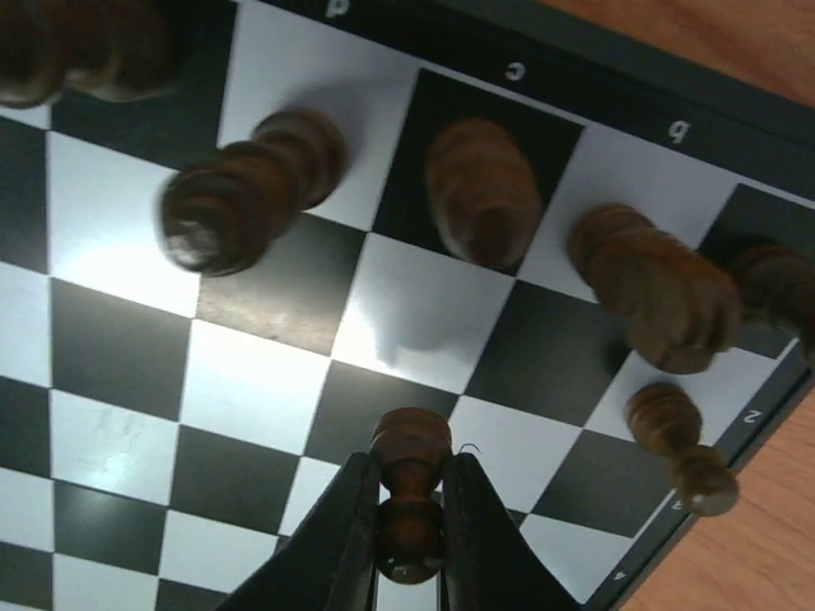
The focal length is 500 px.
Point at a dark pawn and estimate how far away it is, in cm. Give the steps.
Location: (410, 439)
Endpoints: (411, 409), (411, 583)
Size in the image = 583 − 409 = 174 px
Physical size ≈ 2.9 cm
Distance from the camera = focal length × physical size ÷ size in the image = 500 × 2.9 ÷ 174 = 8.3 cm
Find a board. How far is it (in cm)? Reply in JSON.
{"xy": [121, 299], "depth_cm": 10.8}
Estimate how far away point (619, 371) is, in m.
0.113
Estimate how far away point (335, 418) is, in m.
0.121
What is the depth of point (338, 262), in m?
0.103
